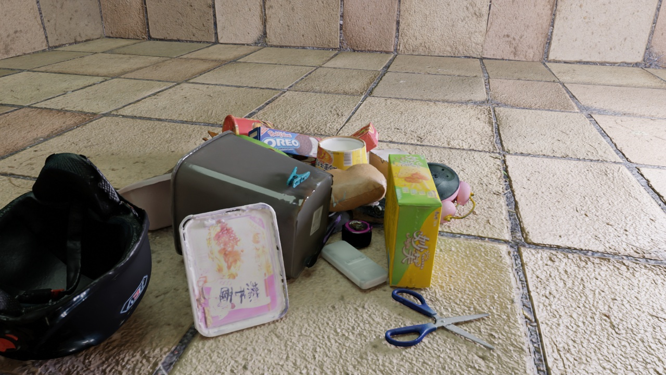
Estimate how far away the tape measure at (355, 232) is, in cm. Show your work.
Opposite edges: (341, 234), (371, 234)
Actual size across the view ≈ 5.6 cm
Size in pixels = 371 − 341 = 30 px
Focal length ≈ 480 px
Depth = focal length × actual size ÷ size in pixels = 480 × 5.6 ÷ 30 = 89.6 cm
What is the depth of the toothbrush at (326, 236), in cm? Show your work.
Opposite edges: (338, 212), (306, 266)
Actual size across the view ≈ 11.3 cm
Size in pixels = √((338 − 306)² + (266 − 212)²) = 63 px
Depth = focal length × actual size ÷ size in pixels = 480 × 11.3 ÷ 63 = 86.1 cm
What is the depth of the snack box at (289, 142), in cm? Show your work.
Opposite edges: (248, 133), (317, 150)
Actual size across the view ≈ 17.3 cm
Size in pixels = √((317 − 248)² + (150 − 133)²) = 71 px
Depth = focal length × actual size ÷ size in pixels = 480 × 17.3 ÷ 71 = 117.0 cm
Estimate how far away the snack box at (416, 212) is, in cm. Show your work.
Opposite edges: (417, 154), (409, 287)
Actual size across the view ≈ 23.2 cm
Size in pixels = √((417 − 409)² + (287 − 154)²) = 133 px
Depth = focal length × actual size ÷ size in pixels = 480 × 23.2 ÷ 133 = 83.7 cm
